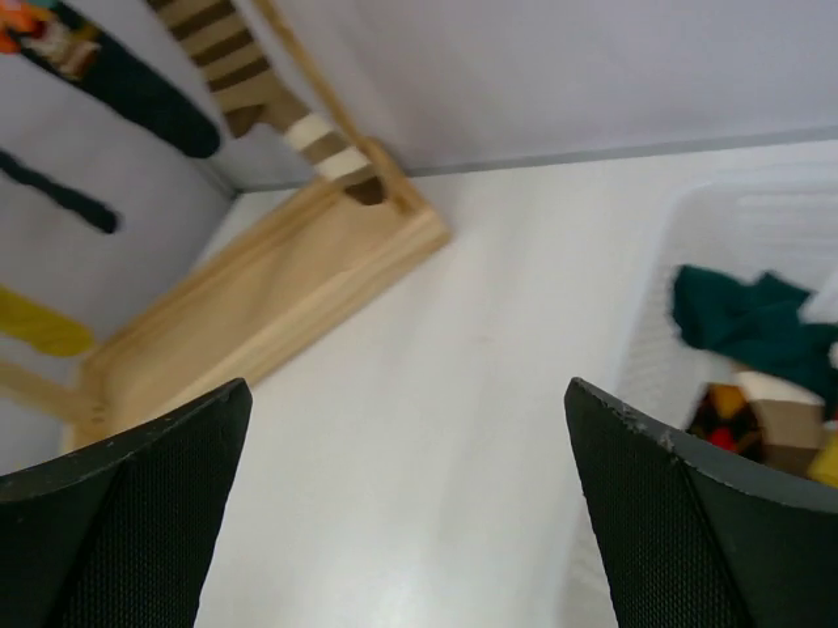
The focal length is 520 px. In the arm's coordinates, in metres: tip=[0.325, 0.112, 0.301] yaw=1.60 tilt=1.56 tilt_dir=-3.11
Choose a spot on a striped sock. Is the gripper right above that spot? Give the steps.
Striped sock: at (249, 66)
Spot straight below the gripper: (572, 549)
Offset right in the picture ≈ -0.162 m
Offset up in the picture ≈ 0.376 m
Picture right, in the arm's axes = (cos(yaw), sin(yaw)) = (cos(1.60), sin(1.60)) = (-0.029, 1.000)
Picture up, in the arm's axes = (-sin(yaw), cos(yaw)) = (-1.000, -0.029)
Move = offset right * picture right + offset up * picture up = -0.162 * (-0.029, 1.000) + 0.376 * (-1.000, -0.029) = (-0.371, -0.173) m
Target = tip + move = (0.325, 0.112) + (-0.371, -0.173) = (-0.046, -0.061) m
Length of the move = sqrt((-0.371)^2 + (-0.173)^2) = 0.409 m
Lined up (within 0.02 m)? 0.409 >= 0.02, so no
